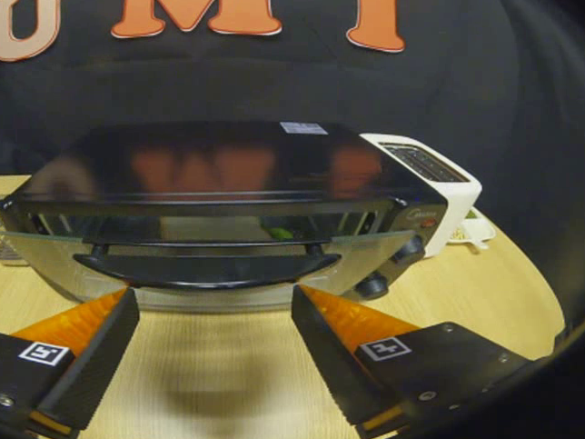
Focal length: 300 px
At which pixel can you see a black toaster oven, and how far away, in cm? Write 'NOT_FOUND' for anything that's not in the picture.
column 216, row 167, 24.2 cm
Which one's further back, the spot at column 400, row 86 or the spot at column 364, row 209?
the spot at column 400, row 86
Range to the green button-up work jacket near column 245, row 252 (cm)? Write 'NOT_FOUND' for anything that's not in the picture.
NOT_FOUND
